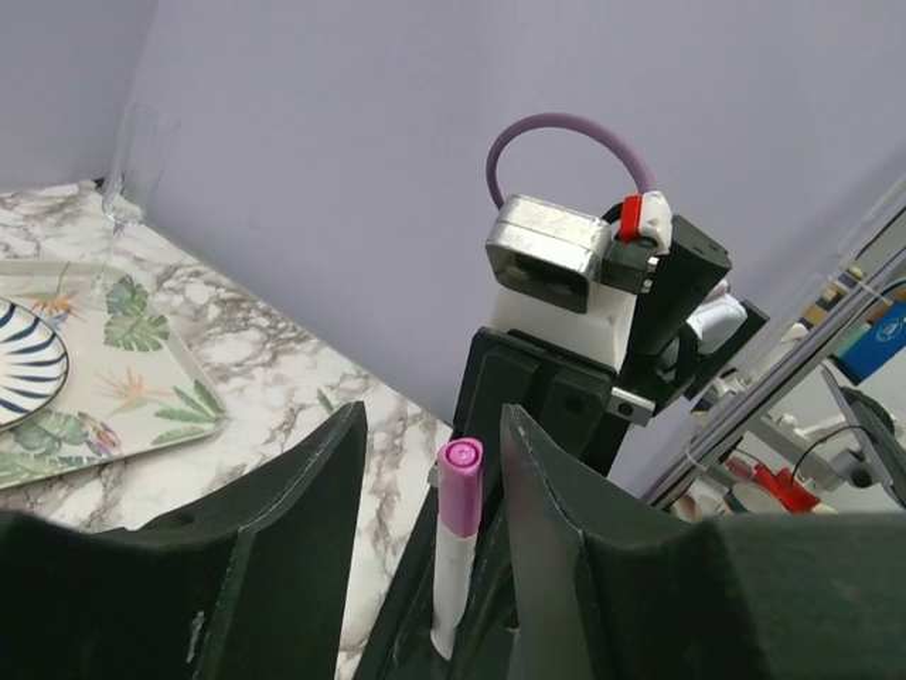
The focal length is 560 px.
- How much left-right adjustment before the fingers are lined up with the pink-purple cap @ x=460, y=454? Reply in plain English.
- From here, 7 millimetres right.
